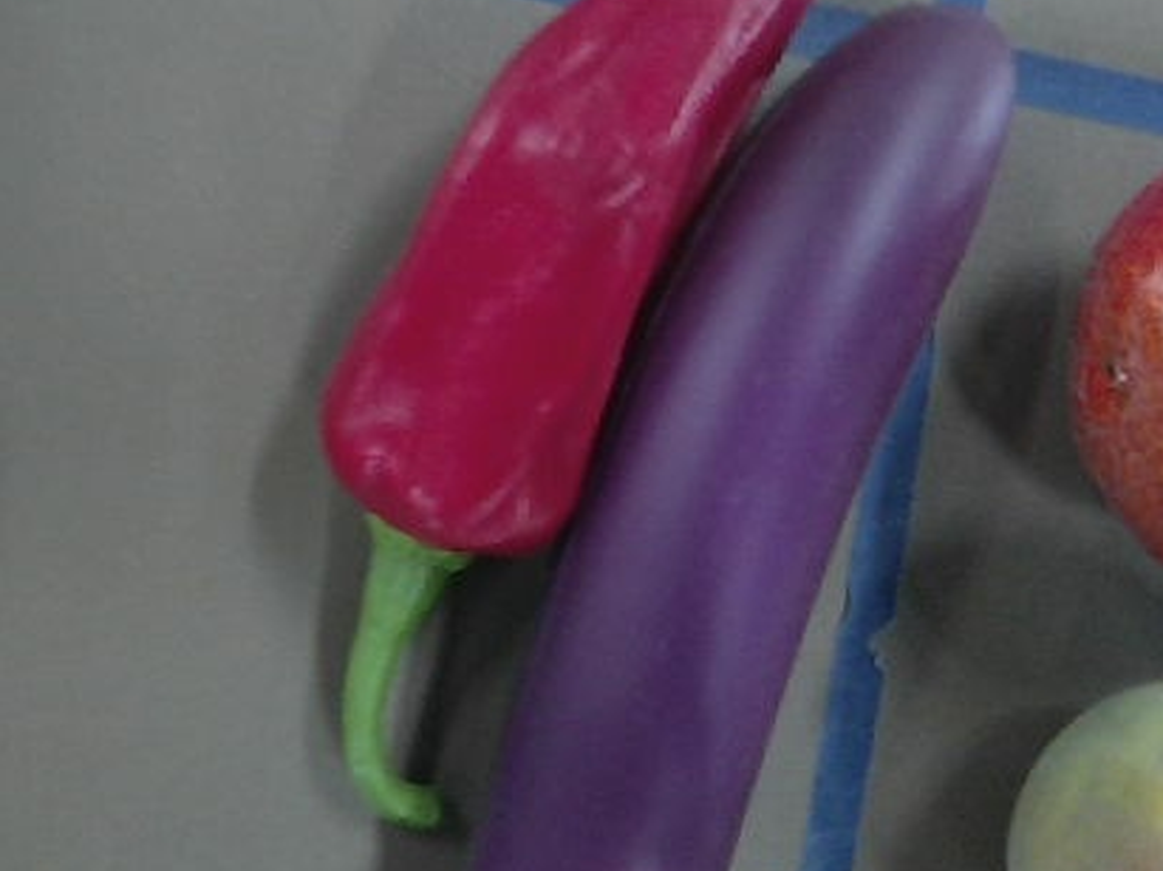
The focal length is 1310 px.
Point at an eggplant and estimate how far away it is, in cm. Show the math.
Pixel: (793, 318)
Edges: (591, 484), (825, 569)
Size in the image = sqrt((825 - 591)**2 + (569 - 484)**2) = 249 px
Actual size ~ 3.3 cm
Distance from the camera = focal length * actual size / size in the image = 1310 * 3.3 / 249 = 17.4 cm
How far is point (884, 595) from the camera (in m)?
0.22
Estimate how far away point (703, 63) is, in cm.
17.8
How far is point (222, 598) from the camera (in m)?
0.21
